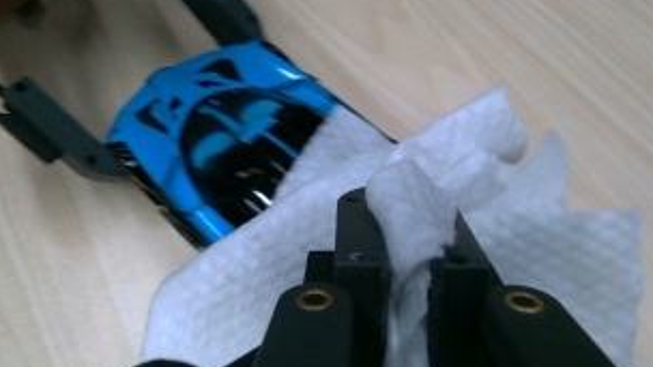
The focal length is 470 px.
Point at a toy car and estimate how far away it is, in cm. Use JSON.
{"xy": [218, 123], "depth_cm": 14.9}
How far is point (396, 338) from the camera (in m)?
0.081
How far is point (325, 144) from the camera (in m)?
0.134
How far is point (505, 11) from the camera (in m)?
0.208
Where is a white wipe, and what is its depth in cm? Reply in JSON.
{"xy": [561, 252], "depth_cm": 12.3}
